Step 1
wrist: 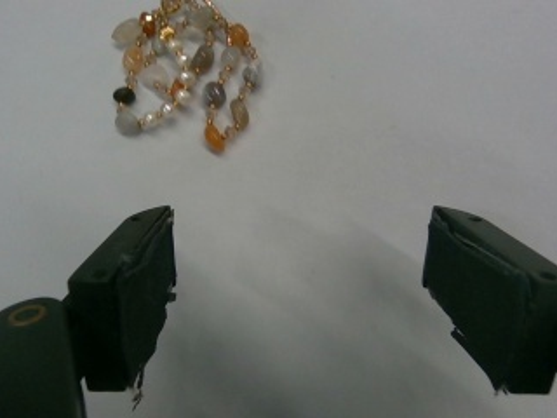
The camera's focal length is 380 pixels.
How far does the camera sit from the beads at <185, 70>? 0.139 m
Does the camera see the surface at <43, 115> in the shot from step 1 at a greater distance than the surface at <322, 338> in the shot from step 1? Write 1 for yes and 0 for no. 1
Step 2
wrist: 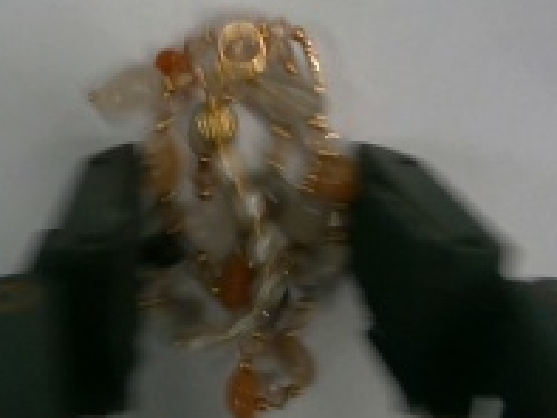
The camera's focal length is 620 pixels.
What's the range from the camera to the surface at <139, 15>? 0.105 m
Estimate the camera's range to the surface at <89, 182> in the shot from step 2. 0.081 m
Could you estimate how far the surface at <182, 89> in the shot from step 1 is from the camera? 0.137 m
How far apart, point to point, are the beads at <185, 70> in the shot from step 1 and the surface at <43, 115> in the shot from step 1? 0.059 m
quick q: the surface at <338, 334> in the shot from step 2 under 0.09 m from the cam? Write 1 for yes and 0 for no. 0
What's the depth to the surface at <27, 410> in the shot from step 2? 0.052 m
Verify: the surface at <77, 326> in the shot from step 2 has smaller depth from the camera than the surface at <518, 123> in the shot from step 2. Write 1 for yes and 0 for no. 1
